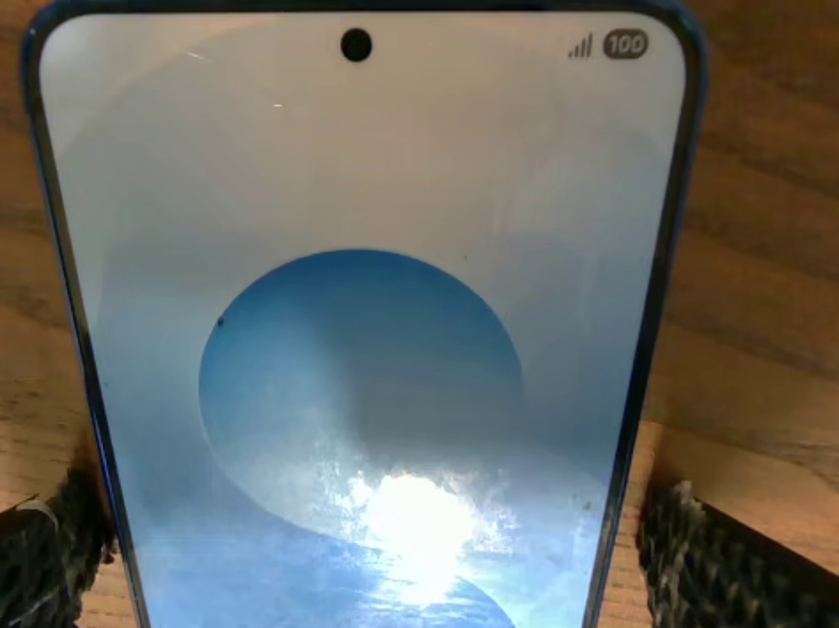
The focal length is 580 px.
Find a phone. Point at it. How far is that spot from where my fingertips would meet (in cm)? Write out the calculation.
Where the fingertips would meet: pixel (367, 524), depth ≈ 9.5 cm
Phone: pixel (366, 185), depth ≈ 6.8 cm
Forward = object depth - fingertip depth = 6.8 - 9.5 = -2.7 cm
Right of the fingertips ≈ 0.0 cm
Down from the fingertips ≈ -5.0 cm
Straight-line distance = √(forward² + right² + down²) = √((-2.7)² + 0.0² + (-5.0)²) = 5.7 cm
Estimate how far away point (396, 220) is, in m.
0.069
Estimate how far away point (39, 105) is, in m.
0.066
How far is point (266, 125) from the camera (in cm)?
6.5
